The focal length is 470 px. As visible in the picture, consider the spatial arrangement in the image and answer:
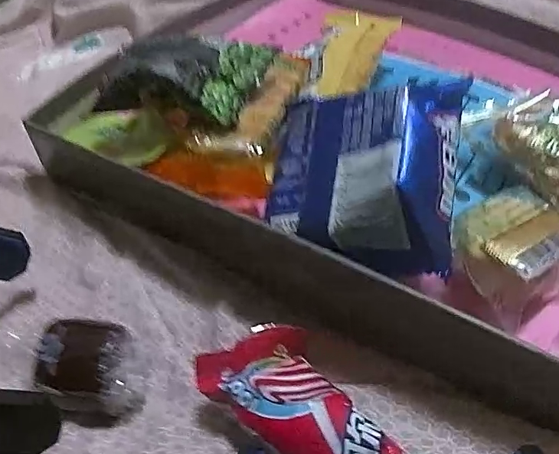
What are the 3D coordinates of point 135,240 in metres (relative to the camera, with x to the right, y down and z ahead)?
(-0.055, 0.003, 0.176)

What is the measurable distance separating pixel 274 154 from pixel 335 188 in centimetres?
4.5

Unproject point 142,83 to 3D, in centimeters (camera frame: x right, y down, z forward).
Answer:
(-5.5, -5.7, 17.4)

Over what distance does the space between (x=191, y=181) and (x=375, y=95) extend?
73 mm

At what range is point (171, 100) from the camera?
6.98 inches

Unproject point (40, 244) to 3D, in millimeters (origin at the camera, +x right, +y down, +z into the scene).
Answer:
(-103, 2, 185)

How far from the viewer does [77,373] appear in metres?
0.125

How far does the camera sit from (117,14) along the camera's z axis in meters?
0.341

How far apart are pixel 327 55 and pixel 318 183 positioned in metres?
0.091

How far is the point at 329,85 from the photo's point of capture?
189 mm

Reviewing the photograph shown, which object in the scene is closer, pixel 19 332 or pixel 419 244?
pixel 419 244

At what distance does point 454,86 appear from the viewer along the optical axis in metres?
0.141

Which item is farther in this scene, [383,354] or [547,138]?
[547,138]

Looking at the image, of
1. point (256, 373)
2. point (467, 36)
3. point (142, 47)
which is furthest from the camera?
point (467, 36)

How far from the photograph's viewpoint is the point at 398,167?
0.403 ft

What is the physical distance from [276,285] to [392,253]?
4.0 centimetres

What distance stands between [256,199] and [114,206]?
0.201 ft

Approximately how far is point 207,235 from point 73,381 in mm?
62

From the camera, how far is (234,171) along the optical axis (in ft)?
0.561

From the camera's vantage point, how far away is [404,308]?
0.117m

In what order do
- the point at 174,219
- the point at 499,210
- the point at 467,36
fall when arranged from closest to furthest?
the point at 499,210 < the point at 174,219 < the point at 467,36

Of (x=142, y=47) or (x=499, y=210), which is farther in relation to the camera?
(x=142, y=47)

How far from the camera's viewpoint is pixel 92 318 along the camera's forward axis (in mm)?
156
